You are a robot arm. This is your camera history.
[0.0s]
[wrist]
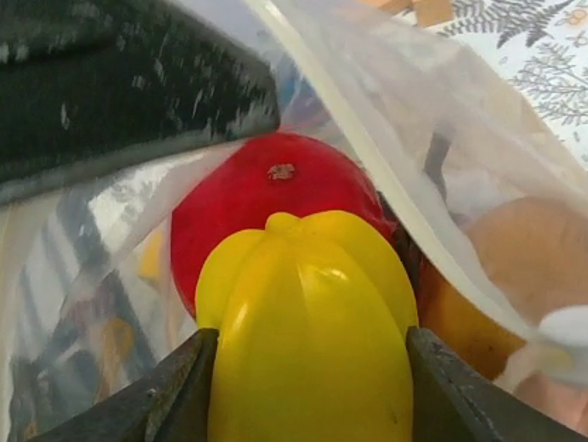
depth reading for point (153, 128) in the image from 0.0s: 12 cm
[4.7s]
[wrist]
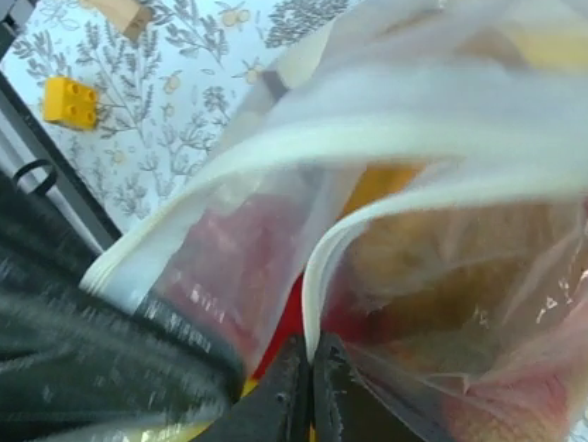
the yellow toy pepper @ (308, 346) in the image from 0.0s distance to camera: 12 cm
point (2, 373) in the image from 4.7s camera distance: 13 cm
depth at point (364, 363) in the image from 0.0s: 12 cm
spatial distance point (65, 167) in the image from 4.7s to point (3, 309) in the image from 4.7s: 40 cm
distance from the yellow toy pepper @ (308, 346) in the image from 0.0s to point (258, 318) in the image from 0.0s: 1 cm
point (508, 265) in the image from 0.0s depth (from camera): 16 cm
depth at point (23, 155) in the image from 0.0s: 11 cm
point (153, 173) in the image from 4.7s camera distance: 44 cm
